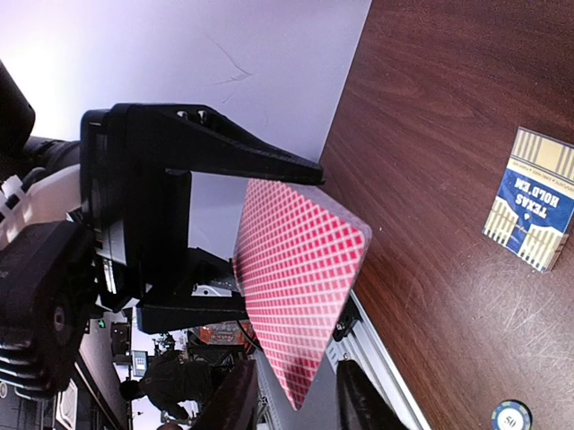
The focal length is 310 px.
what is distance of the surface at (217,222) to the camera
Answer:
Somewhere near 627 mm.
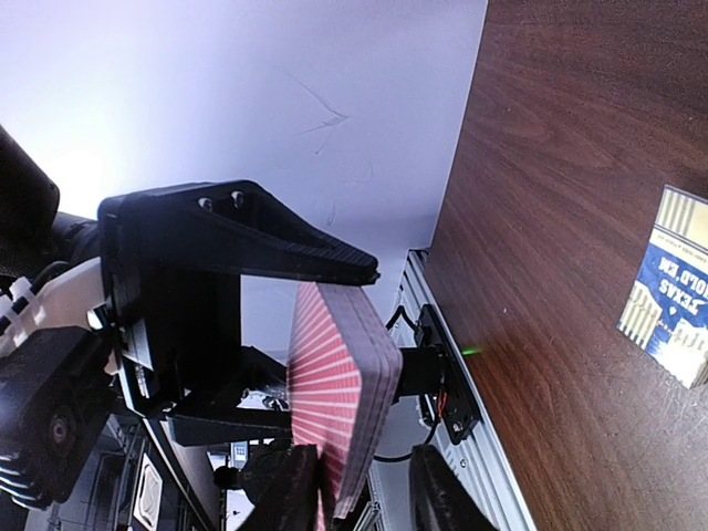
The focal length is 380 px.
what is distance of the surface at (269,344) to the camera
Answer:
Somewhere near 710 mm.
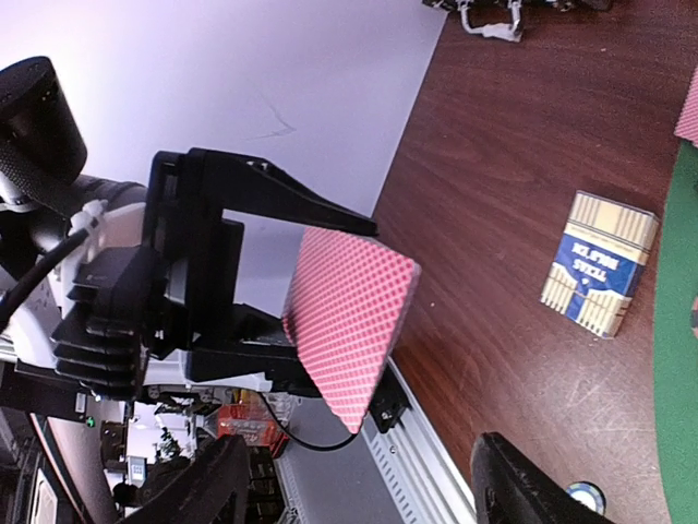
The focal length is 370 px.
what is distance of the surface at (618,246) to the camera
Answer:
Somewhere near 206 mm.
